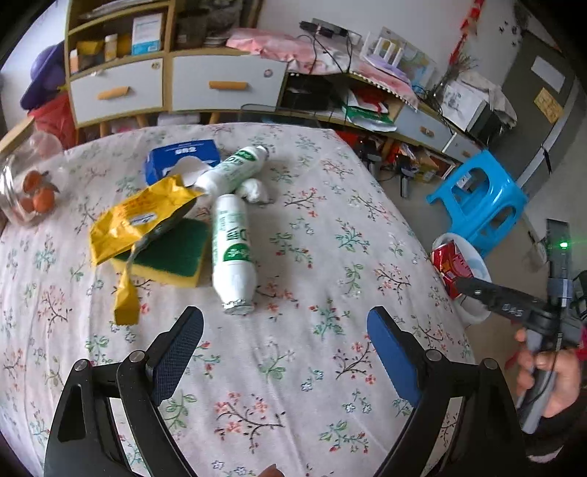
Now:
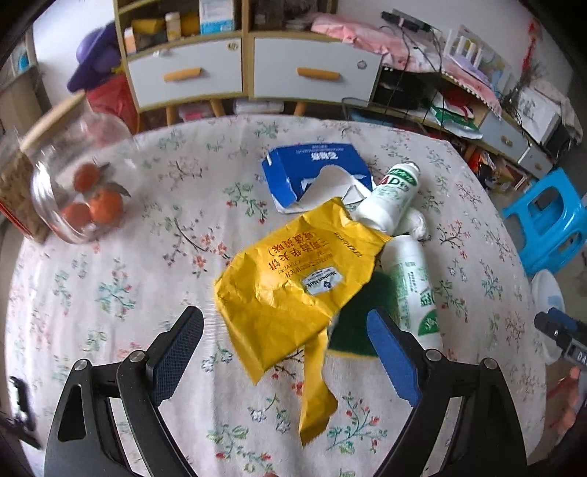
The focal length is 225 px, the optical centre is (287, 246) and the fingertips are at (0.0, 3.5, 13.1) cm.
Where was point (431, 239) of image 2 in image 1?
[275, 203]
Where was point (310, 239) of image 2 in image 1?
[146, 199]
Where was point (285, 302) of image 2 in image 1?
[121, 233]
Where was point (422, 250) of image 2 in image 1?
[241, 203]
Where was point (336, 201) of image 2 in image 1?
[174, 177]
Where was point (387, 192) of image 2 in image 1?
[219, 167]
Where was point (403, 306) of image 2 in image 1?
[215, 242]
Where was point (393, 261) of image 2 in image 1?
[214, 212]
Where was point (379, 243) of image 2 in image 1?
[191, 197]
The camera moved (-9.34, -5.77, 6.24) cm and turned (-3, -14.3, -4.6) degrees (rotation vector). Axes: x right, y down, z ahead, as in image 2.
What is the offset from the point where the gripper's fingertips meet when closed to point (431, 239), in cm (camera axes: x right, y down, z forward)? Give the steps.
Match in image 1: (275, 203)
Lens distortion: too large to triangulate
Estimated depth ≈ 19.6 cm
Right of the camera ≈ 14.8 cm
Down from the camera ≈ -0.7 cm
From the fingertips = (right, down, depth) - fingertips = (14.8, -0.7, 19.6) - (0.0, 3.5, 13.1) = (14.8, -4.2, 6.5) cm
Between the fingers? no
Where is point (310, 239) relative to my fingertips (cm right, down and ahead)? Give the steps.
Match in image 1: (146, 199)
Lens distortion: too large to triangulate
Estimated depth ≈ 13.8 cm
Right of the camera = (x - centre x) · depth / focal length = (310 - 287) · 13.8 / 225 = 1.4 cm
Down from the camera = (y - centre y) · depth / focal length = (239 - 246) · 13.8 / 225 = -0.4 cm
From the fingertips = (right, down, depth) - fingertips = (1.4, -0.4, 13.8) - (0.0, 3.5, 13.1) = (1.4, -3.9, 0.7) cm
Between the fingers? no
